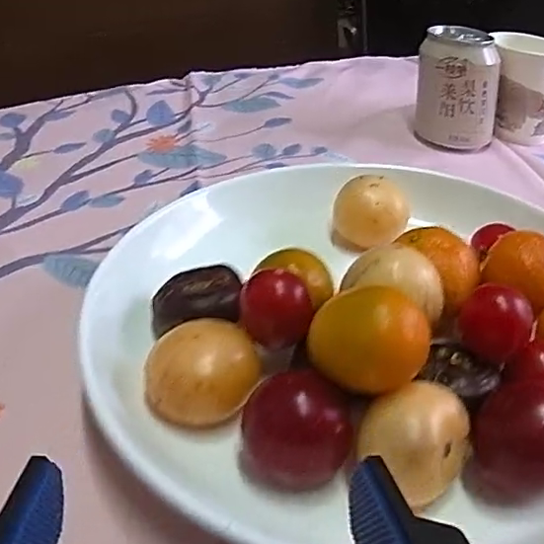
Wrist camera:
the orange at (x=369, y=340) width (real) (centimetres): 3.8
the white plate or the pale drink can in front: white plate
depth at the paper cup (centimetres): 39.1
